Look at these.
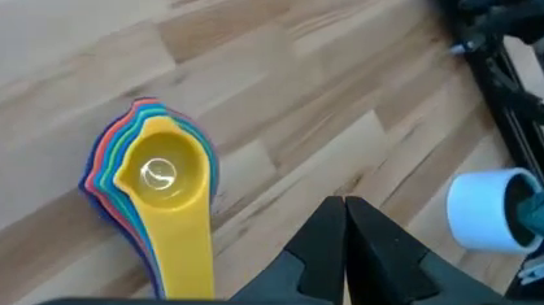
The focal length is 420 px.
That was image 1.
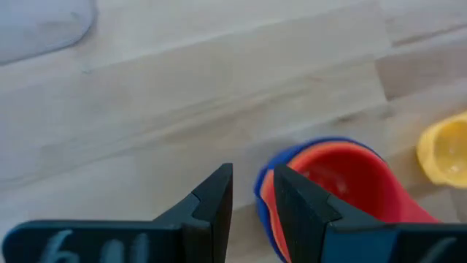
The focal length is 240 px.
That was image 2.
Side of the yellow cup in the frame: right.
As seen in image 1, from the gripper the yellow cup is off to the left.
